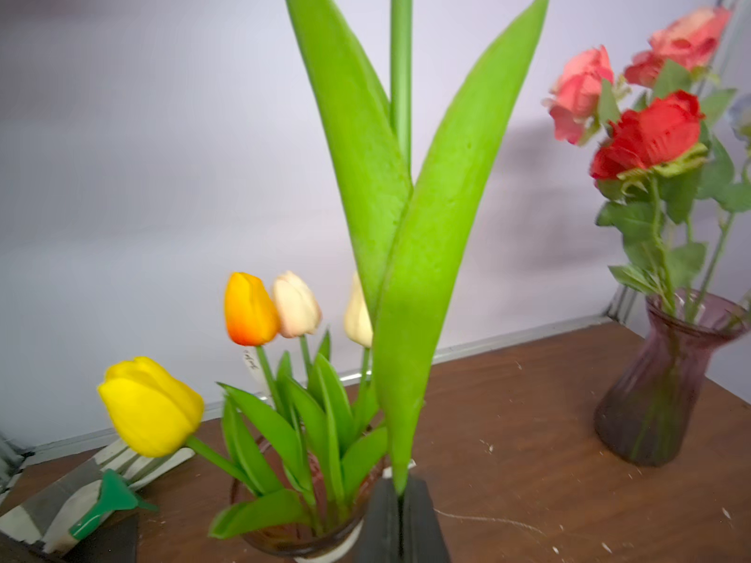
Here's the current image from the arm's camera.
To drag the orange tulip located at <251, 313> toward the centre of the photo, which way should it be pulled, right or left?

Right

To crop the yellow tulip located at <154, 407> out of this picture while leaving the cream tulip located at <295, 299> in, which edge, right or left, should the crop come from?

Left

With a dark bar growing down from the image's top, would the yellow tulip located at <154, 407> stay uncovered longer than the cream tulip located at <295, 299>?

Yes

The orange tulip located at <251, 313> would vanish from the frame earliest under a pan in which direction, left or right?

Right

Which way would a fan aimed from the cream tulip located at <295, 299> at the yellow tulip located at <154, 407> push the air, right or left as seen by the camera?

Left

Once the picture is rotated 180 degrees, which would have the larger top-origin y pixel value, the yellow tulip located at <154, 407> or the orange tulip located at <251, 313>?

The orange tulip

